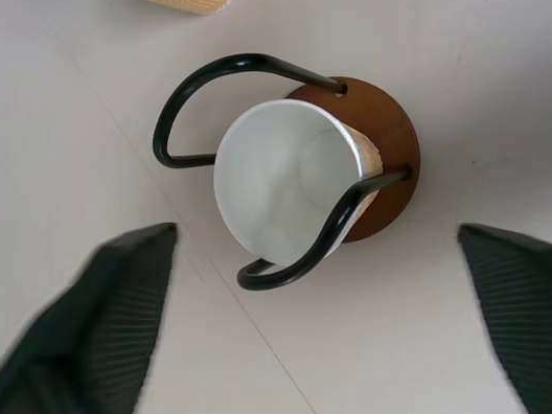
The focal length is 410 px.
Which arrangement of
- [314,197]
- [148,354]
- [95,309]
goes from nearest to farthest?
[95,309]
[148,354]
[314,197]

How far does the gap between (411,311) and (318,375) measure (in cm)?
8.7

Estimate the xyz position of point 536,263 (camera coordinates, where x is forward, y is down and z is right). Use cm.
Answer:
(7.4, 1.0, 4.7)

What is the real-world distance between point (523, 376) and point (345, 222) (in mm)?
94

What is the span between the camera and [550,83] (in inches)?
8.60

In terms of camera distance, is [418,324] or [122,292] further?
[418,324]

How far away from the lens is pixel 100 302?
64 mm

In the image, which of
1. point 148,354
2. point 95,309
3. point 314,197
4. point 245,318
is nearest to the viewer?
point 95,309

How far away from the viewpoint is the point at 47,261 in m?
0.391

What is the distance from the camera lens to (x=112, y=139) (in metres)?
0.335

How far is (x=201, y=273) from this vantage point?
0.323m

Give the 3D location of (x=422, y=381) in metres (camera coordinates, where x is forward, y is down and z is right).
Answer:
(0.266, 0.113, 0.095)

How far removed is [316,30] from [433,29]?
70 millimetres

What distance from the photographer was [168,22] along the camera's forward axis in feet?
0.967

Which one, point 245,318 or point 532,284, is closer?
point 532,284

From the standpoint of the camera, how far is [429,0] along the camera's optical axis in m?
0.235

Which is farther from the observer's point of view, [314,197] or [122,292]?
[314,197]

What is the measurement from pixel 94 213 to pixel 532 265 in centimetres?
34.8

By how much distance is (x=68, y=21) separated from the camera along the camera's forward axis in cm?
33.3

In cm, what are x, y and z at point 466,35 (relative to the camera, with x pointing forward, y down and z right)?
(23.0, -9.7, 10.8)

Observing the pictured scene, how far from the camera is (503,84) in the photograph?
22.7cm

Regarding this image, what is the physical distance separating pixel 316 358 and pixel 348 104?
17.8 cm

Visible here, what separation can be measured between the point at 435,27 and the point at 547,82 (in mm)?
67
